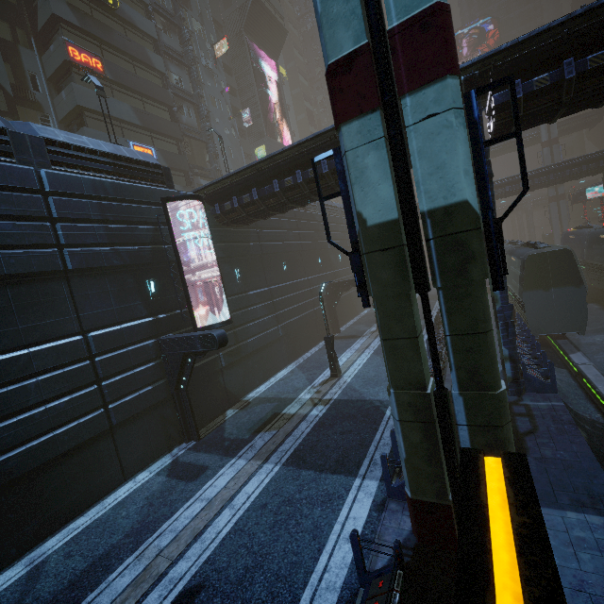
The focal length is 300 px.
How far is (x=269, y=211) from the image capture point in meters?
16.4

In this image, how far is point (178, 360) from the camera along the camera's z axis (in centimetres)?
1294

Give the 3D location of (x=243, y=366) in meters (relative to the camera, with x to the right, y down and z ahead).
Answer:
(-3.52, 3.92, 18.30)

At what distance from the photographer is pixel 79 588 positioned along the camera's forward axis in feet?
24.6

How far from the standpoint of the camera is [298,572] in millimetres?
6738

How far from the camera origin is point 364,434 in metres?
11.5

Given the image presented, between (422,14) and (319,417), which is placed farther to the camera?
(319,417)

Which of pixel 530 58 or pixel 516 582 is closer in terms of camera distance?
pixel 516 582

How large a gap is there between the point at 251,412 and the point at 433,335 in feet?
39.6

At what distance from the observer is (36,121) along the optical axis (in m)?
21.5

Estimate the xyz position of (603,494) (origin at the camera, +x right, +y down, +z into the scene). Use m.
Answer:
(7.01, 4.49, 7.02)

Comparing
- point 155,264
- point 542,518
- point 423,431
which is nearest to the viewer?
point 542,518

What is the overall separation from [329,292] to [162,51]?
28.5 m

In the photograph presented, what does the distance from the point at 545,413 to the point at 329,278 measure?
71.5 ft

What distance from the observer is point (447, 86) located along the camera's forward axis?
494 centimetres

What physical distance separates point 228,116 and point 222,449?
138 feet

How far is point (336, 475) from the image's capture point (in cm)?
959

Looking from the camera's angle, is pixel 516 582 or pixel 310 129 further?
pixel 310 129

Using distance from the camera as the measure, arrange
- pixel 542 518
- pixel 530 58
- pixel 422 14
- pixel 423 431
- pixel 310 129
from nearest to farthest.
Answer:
1. pixel 542 518
2. pixel 422 14
3. pixel 423 431
4. pixel 530 58
5. pixel 310 129

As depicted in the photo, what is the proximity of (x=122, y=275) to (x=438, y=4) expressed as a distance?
13018mm

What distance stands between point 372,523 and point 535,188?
40174 millimetres

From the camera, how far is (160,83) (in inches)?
1104

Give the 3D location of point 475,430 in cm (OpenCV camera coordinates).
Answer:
(329, 244, 573)
